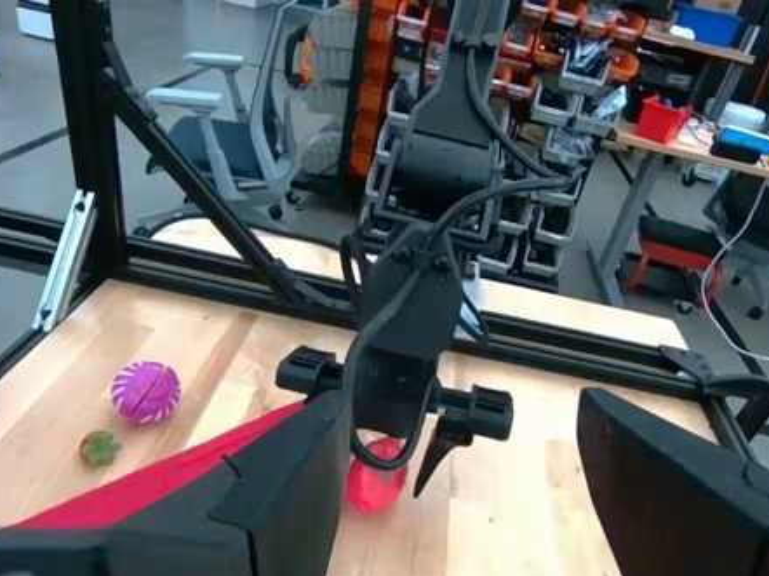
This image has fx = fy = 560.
Query: To get rid of the purple fruit at (145, 385) with a single half-width crop, which side should I cut away, right or left?
Result: Left.
Query: When the red cloth at (133, 493) is dragged toward the photo's centre, which side of it trails, left or right?
Result: Left.
Query: Which side of the image, right or left, is farther from the red cloth at (133, 493)?
Result: Right.
